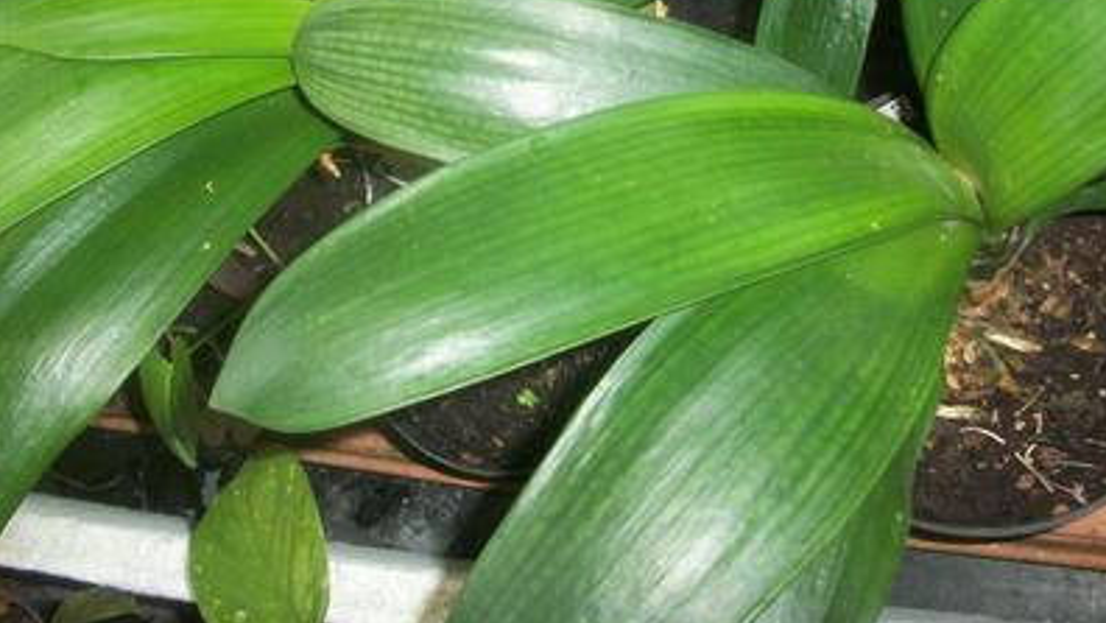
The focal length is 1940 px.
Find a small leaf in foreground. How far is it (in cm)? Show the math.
Pixel: (171, 398)
Opposite edges: (171, 339), (182, 462)
Size in the image = √((182 − 171)² + (462 − 339)²) = 123 px
Actual size ≈ 5.3 cm
Distance = focal length × actual size ÷ size in the image = 1940 × 5.3 ÷ 123 = 83.6 cm
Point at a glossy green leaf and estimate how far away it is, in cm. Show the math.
Pixel: (571, 244)
Opposite edges: (224, 367), (923, 143)
Size in the image = √((923 − 224)² + (367 − 143)²) = 734 px
Actual size ≈ 24.7 cm
Distance = focal length × actual size ÷ size in the image = 1940 × 24.7 ÷ 734 = 65.3 cm
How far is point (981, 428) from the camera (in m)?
0.947
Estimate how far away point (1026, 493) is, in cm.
94.1
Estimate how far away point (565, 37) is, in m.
0.693
